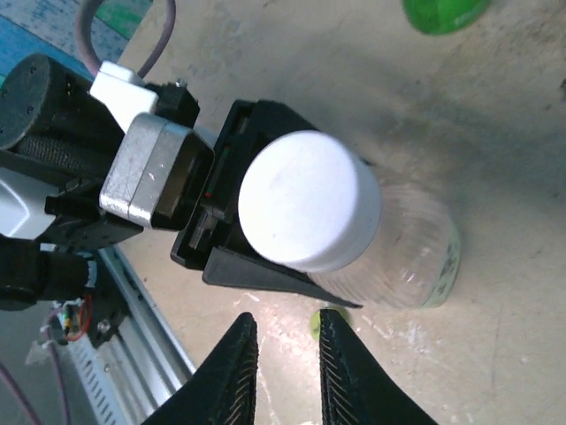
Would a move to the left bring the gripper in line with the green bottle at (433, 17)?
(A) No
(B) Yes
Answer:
A
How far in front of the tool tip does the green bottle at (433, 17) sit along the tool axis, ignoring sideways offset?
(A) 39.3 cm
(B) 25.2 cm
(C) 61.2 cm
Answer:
B
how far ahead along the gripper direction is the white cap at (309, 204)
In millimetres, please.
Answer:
17 mm
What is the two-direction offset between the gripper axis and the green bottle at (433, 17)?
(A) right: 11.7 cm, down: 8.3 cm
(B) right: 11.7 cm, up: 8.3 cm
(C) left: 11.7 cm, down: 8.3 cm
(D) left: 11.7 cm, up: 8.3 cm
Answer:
B
